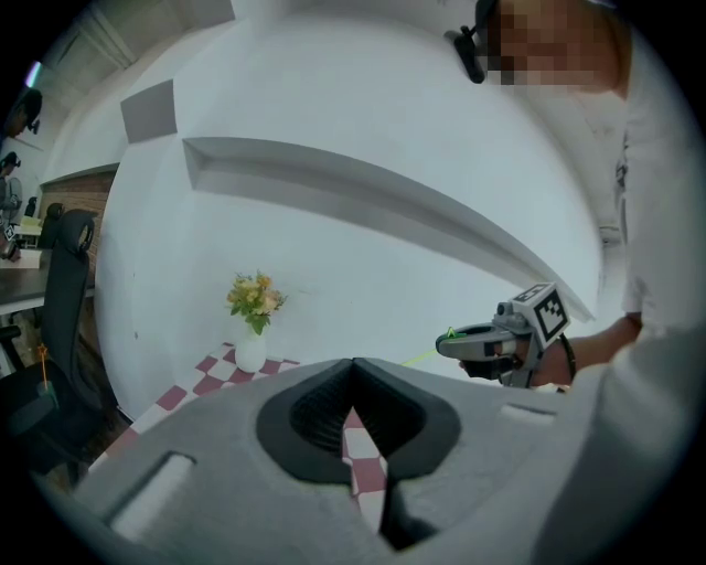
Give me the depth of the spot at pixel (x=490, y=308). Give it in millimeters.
743 mm
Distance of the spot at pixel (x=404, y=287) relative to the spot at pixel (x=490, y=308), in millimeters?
554 mm
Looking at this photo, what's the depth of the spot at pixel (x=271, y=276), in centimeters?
57 cm
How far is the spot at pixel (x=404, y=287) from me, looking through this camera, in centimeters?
65 cm
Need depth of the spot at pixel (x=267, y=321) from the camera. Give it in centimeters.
46 cm
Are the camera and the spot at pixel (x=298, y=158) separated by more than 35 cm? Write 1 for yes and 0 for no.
1
